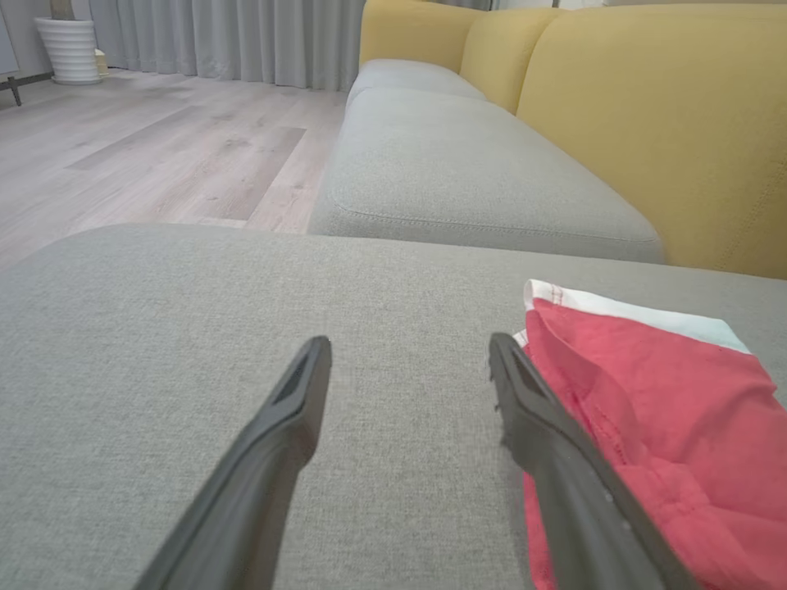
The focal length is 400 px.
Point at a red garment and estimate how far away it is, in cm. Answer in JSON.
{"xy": [704, 445], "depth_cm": 16.9}
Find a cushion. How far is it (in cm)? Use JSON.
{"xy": [445, 174], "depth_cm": 63.8}
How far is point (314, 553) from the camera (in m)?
0.162
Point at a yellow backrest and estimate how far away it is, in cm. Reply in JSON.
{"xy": [744, 111], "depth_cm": 55.0}
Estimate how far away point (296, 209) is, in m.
1.340
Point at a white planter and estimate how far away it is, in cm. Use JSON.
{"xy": [66, 35], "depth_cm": 236.6}
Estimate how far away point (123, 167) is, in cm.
144.3
